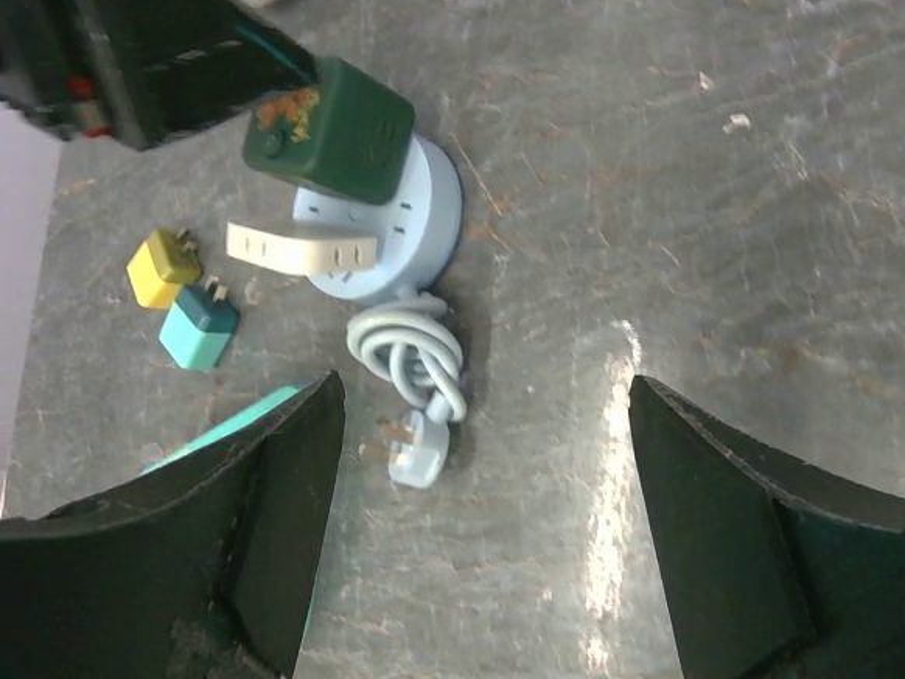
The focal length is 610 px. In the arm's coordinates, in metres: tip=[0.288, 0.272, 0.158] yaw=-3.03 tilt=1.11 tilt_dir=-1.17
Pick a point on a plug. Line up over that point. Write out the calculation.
Plug: pixel (299, 247)
Going straight down, the gripper lands at: (650, 399)
Gap right in the picture ≈ -0.129 m
Gap up in the picture ≈ 0.068 m
Picture right, in the arm's axes = (cos(yaw), sin(yaw)) = (cos(-3.03), sin(-3.03)) = (-0.994, -0.111)
Picture up, in the arm's axes = (-sin(yaw), cos(yaw)) = (0.111, -0.994)
Move = gap right × picture right + gap up × picture up = -0.129 × (-0.994, -0.111) + 0.068 × (0.111, -0.994) = (0.136, -0.053) m
Target = tip + move = (0.288, 0.272) + (0.136, -0.053) = (0.424, 0.219) m
Distance to move = √(0.136² + (-0.053)²) = 0.146 m
Lined up already (within 0.02 m)? 0.146 ≥ 0.02, so no
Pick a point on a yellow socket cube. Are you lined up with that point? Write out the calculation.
Yellow socket cube: pixel (164, 266)
Going straight down, the gripper lands at: (650, 399)
Gap right in the picture ≈ -0.325 m
Gap up in the picture ≈ 0.096 m
Picture right, in the arm's axes = (cos(yaw), sin(yaw)) = (cos(-3.03), sin(-3.03)) = (-0.994, -0.111)
Picture up, in the arm's axes = (-sin(yaw), cos(yaw)) = (0.111, -0.994)
Move = gap right × picture right + gap up × picture up = -0.325 × (-0.994, -0.111) + 0.096 × (0.111, -0.994) = (0.334, -0.059) m
Target = tip + move = (0.288, 0.272) + (0.334, -0.059) = (0.622, 0.213) m
Distance to move = √(0.334² + (-0.059)²) = 0.339 m
Lined up (within 0.02 m)? 0.339 ≥ 0.02, so no
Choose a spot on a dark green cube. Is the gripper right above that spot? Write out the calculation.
Dark green cube: pixel (333, 135)
Going straight down, the gripper lands at: (650, 399)
Gap right in the picture ≈ -0.113 m
Gap up in the picture ≈ 0.117 m
Picture right, in the arm's axes = (cos(yaw), sin(yaw)) = (cos(-3.03), sin(-3.03)) = (-0.994, -0.111)
Picture up, in the arm's axes = (-sin(yaw), cos(yaw)) = (0.111, -0.994)
Move = gap right × picture right + gap up × picture up = -0.113 × (-0.994, -0.111) + 0.117 × (0.111, -0.994) = (0.125, -0.104) m
Target = tip + move = (0.288, 0.272) + (0.125, -0.104) = (0.413, 0.168) m
Distance to move = √(0.125² + (-0.104)²) = 0.163 m
Lined up (within 0.02 m)? 0.163 ≥ 0.02, so no
